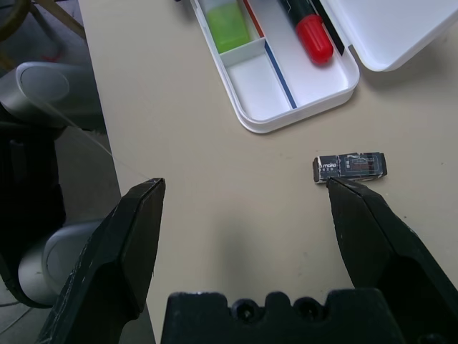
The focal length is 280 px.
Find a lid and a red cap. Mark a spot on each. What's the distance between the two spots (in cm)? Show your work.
Lid: pixel (387, 31), depth ≈ 17.1 cm
Red cap: pixel (312, 35), depth ≈ 19.9 cm
Gap in the image plane ≈ 3.9 cm
Depth gap = 19.9 - 17.1 = 2.8 cm
Distance = √(gap in the image plane² + depth gap²) = √(3.9² + 2.8²) = 4.8 cm
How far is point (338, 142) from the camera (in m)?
0.19
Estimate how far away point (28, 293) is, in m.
0.30
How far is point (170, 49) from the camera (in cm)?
22.6
